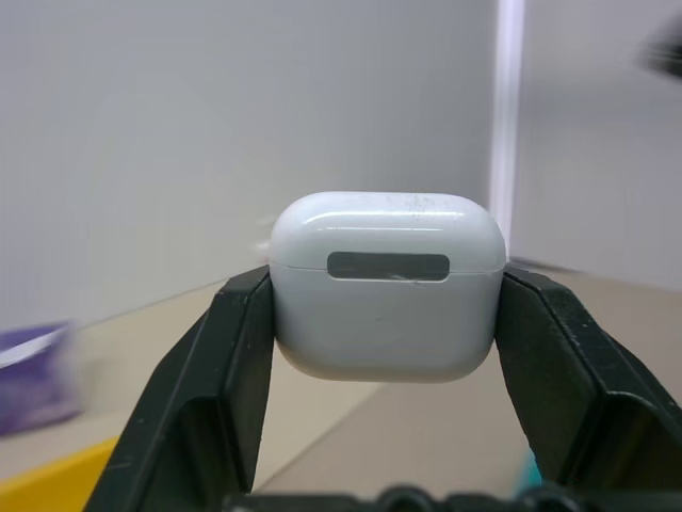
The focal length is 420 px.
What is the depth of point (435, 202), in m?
0.086
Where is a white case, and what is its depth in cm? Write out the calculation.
Location: (387, 280)
Opposite edges: (273, 284), (499, 290)
Apparent span = √((499 − 273)² + (290 − 284)²) = 226 px
Physical span ≈ 4.6 cm
Depth = focal length × physical span ÷ apparent span = 420 × 4.6 ÷ 226 = 8.5 cm
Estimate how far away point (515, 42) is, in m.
0.976
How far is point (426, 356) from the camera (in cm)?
8.9
